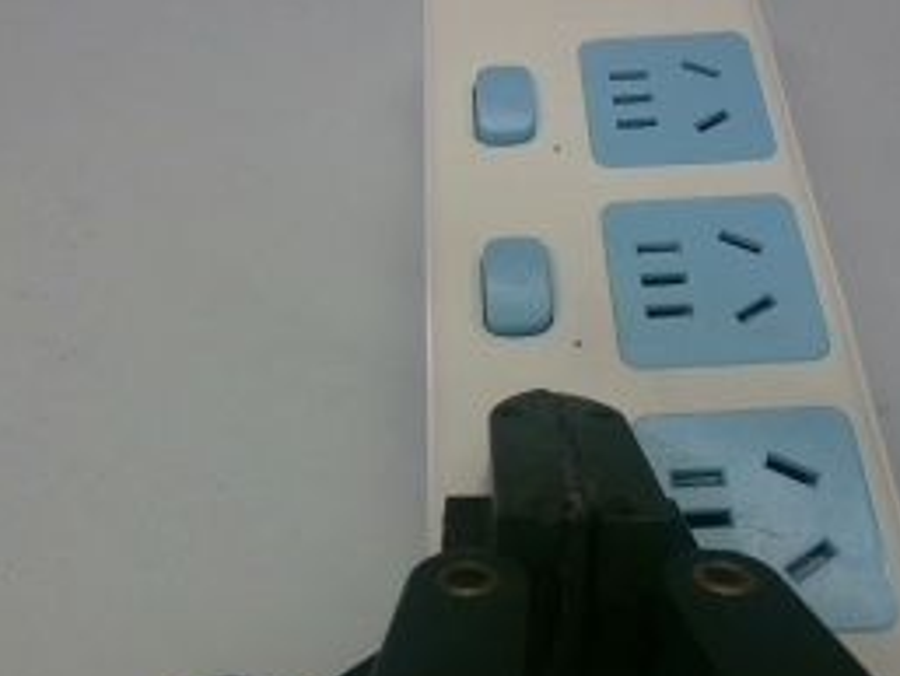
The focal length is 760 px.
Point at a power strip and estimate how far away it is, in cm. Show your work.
Pixel: (635, 285)
Endpoints: (432, 352), (856, 352)
Apparent size = 856 - 432 = 424 px
Actual size: about 6.9 cm
Distance from the camera = focal length * actual size / apparent size = 760 * 6.9 / 424 = 12.4 cm
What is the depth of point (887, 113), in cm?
18.5
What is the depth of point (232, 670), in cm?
13.3
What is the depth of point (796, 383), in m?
0.120
